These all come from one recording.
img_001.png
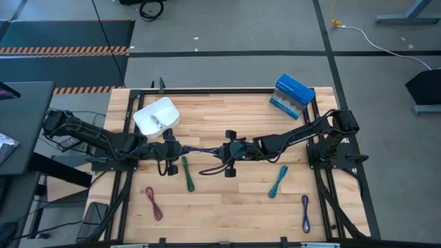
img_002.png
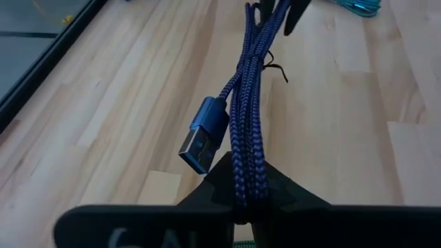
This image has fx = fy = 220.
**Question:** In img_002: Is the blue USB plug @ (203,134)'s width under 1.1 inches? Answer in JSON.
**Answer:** {"estimate": true}

